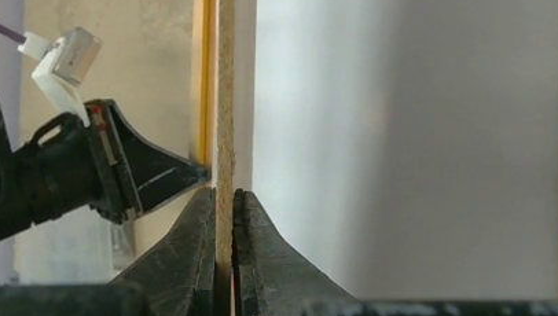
farther of the spot at (555, 121) and the spot at (105, 198):
the spot at (105, 198)
distance camera to the spot at (455, 74):
15.3 inches
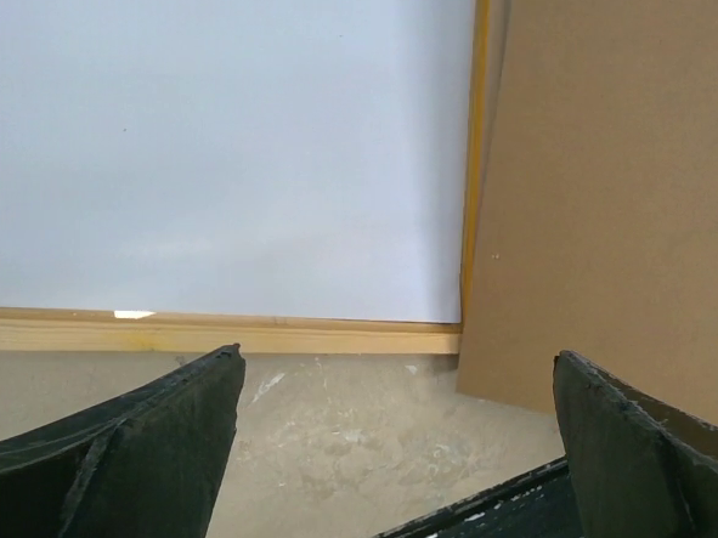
farther of the spot at (597, 483) and the spot at (653, 389):
the spot at (653, 389)
distance camera to the spot at (540, 258):
12.6 inches
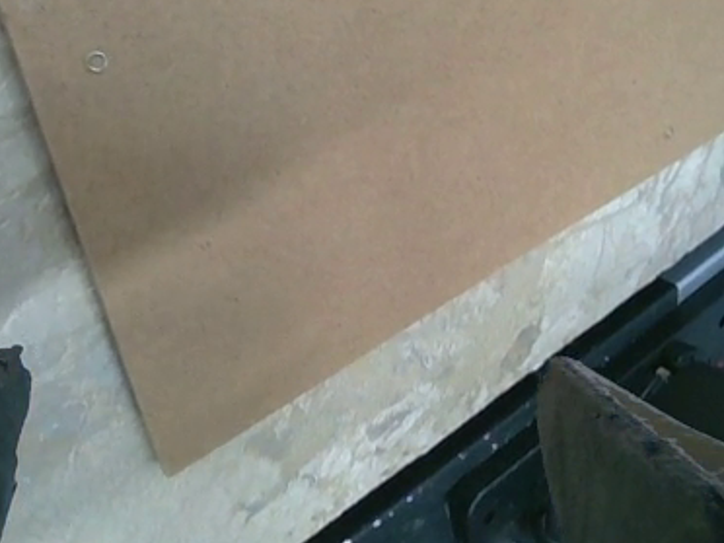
farther of the spot at (191, 283) and the spot at (312, 464):
the spot at (312, 464)
distance camera to the spot at (72, 228):
6.4 inches
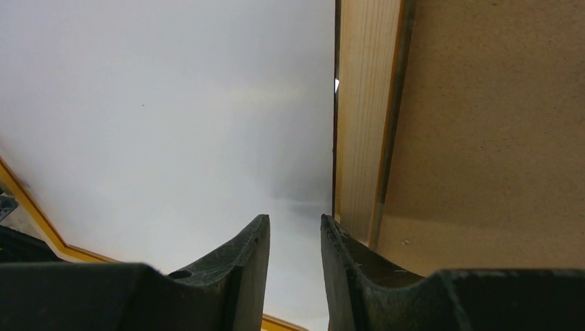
farther of the spot at (50, 32) and the spot at (548, 175):
the spot at (50, 32)
distance camera to the spot at (283, 263):
8.3 inches
